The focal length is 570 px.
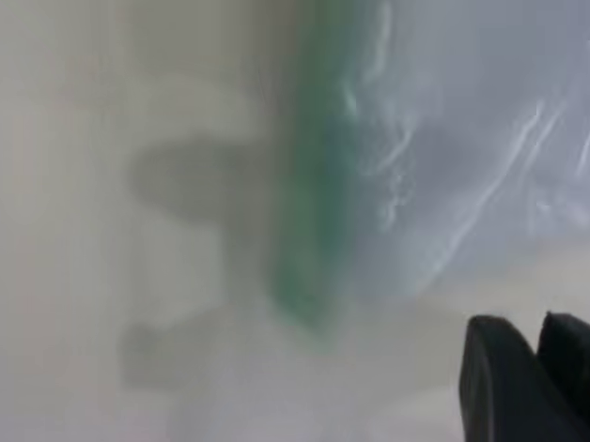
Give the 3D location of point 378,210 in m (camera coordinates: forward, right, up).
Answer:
(0.228, 0.033, 0.004)

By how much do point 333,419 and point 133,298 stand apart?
94mm

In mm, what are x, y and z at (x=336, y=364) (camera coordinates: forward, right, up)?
(234, 17, -59)

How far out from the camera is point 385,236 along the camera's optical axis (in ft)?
0.754

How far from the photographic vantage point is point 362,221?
22.8cm

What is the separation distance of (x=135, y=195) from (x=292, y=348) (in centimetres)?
8.6

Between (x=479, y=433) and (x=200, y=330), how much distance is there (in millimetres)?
138

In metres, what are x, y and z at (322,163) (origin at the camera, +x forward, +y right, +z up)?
(0.224, 0.011, 0.022)

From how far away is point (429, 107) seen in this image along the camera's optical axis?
0.225m

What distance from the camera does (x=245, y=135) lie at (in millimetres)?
220

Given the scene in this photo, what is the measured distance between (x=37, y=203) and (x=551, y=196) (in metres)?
0.200

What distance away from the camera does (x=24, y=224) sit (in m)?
0.218

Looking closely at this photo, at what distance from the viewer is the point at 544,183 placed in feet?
0.765

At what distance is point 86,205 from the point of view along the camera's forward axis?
21.8cm

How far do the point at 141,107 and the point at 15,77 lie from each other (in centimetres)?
4.5

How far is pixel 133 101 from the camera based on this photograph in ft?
0.703

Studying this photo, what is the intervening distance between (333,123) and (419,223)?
0.053 metres

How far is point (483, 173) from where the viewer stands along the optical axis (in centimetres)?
23.0
